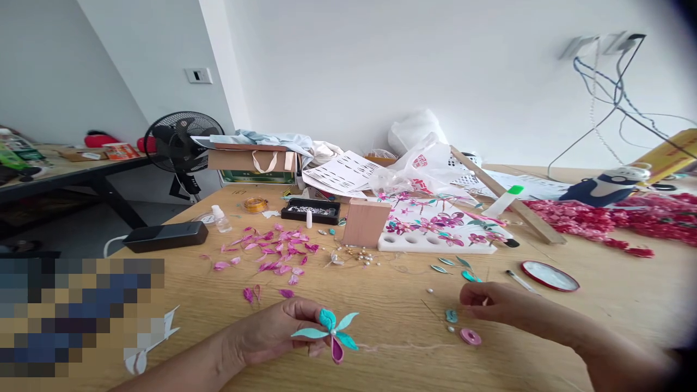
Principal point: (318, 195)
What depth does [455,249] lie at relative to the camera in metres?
0.38

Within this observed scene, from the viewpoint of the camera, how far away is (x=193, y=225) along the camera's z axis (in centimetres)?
38.9

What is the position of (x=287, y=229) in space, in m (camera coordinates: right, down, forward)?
(-0.080, 0.115, 0.439)

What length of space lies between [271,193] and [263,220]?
0.19m

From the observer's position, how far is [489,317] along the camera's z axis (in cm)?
22.5

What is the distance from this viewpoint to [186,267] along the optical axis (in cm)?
33.6

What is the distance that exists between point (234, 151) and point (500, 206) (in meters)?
0.88

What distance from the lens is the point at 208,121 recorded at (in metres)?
0.87

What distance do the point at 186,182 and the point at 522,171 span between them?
2023 mm

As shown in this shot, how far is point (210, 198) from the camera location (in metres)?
0.60

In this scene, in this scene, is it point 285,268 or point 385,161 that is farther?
point 385,161

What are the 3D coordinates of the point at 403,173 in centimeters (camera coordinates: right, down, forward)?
(29.8, -10.0, 59.7)

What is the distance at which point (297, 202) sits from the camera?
0.56 meters

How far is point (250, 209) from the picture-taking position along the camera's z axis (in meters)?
0.52

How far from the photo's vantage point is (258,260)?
1.143ft

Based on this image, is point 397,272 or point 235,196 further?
point 235,196

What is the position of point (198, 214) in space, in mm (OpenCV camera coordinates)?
(-351, 75, 499)

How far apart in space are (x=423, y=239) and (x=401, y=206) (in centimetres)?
16.0

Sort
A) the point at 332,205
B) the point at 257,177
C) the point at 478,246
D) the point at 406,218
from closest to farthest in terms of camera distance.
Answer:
the point at 478,246, the point at 406,218, the point at 332,205, the point at 257,177

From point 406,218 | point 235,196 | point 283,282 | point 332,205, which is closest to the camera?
point 283,282

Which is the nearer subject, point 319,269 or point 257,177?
point 319,269

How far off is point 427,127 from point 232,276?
1.10 metres

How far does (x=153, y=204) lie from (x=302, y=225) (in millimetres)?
2280
